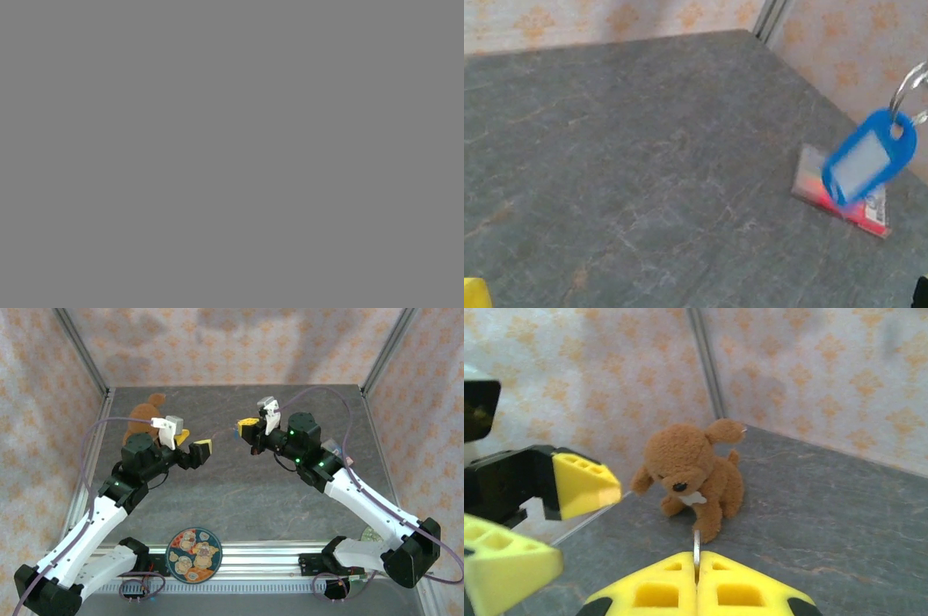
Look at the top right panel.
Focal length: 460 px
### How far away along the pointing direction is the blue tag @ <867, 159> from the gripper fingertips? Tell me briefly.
Estimated 3.0 inches.

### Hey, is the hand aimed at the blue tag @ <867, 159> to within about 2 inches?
Nope

